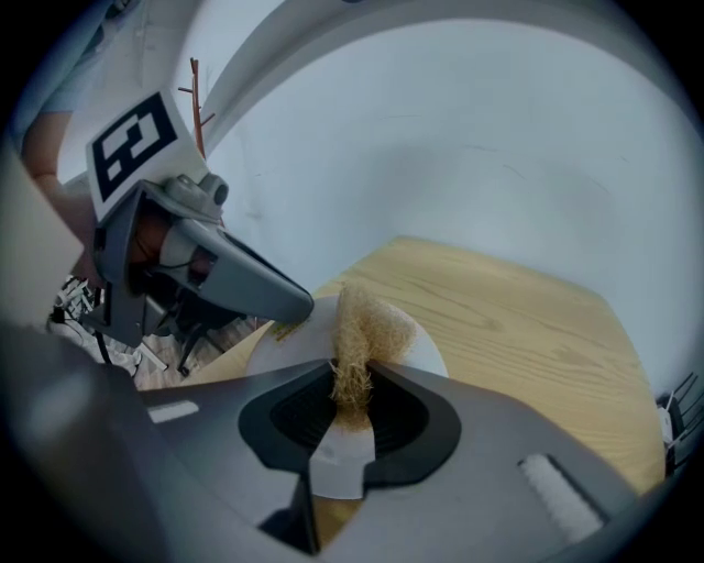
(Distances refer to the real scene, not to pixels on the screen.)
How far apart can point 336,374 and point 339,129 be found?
559mm

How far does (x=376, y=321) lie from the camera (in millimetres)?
116

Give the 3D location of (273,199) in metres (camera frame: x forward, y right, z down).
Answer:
(0.691, -0.376, -0.378)

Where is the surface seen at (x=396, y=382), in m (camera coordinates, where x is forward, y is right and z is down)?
(0.069, 0.020, 0.047)

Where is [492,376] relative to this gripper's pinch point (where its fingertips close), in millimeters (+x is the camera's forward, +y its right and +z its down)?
(12, 141, 40)

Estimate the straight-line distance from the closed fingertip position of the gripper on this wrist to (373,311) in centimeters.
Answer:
3.9

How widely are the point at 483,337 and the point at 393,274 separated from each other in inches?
6.68

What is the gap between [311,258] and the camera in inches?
28.79

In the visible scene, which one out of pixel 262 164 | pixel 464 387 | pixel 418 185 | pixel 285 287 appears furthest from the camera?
pixel 262 164

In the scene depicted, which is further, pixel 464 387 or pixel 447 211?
pixel 447 211

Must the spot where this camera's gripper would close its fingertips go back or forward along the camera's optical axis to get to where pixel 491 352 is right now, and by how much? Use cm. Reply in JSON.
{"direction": "forward", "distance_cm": 3.4}

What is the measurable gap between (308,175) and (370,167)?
0.244 metres

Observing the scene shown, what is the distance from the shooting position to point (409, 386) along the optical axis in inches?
2.50

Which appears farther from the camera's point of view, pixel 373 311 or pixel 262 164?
pixel 262 164

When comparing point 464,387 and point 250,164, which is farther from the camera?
point 250,164

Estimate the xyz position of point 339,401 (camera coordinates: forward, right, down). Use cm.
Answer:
(8.5, -0.8, 7.2)

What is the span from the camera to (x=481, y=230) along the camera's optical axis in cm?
31.5

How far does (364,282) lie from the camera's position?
0.274m

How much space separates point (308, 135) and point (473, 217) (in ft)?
1.776

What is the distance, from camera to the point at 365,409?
0.085 m

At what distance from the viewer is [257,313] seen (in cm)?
9.9

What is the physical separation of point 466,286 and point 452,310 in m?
0.070

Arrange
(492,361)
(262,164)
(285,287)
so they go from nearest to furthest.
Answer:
(285,287) < (492,361) < (262,164)

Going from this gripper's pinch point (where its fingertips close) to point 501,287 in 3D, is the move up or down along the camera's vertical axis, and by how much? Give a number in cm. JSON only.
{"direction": "up", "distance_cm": 4.0}

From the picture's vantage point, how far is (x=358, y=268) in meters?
0.311

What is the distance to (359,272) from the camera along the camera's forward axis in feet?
0.991

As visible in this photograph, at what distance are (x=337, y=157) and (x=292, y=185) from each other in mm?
249
